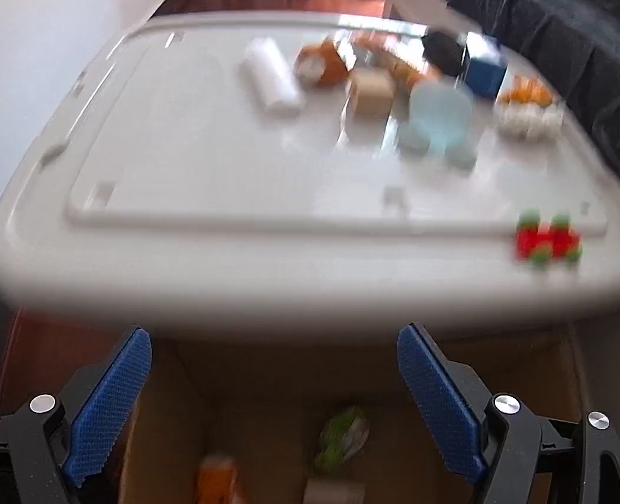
- Can you measure point (565, 94) to point (258, 195)? I need it in inches. A rough figure will do.
- 19 in.
- How far is the white paper-like roll from me, looking through this camera? I need it in inches. A rough figure will do. If something is missing from the image, reply absent.
- 13 in.
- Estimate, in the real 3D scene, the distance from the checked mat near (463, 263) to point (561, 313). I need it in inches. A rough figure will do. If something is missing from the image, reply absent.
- absent
- Where in the image can you see the grey-white plastic bin lid? If something is missing from the image, reply absent.
- (167, 255)
- Give a pixel on a wooden block, and its distance along the optical axis in inches. If something is missing from the image, reply absent.
- (371, 91), 12 in
